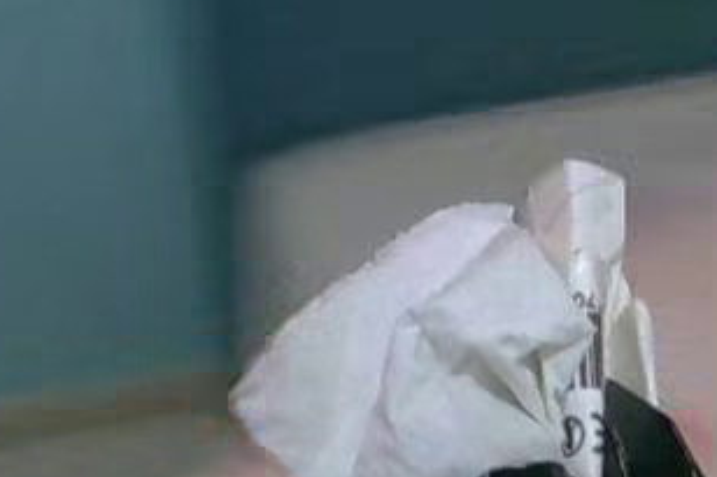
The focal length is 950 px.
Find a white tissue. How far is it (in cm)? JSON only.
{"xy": [438, 366], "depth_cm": 9.2}
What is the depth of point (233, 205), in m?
1.004
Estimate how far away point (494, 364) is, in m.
0.090
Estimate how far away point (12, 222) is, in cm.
95.1
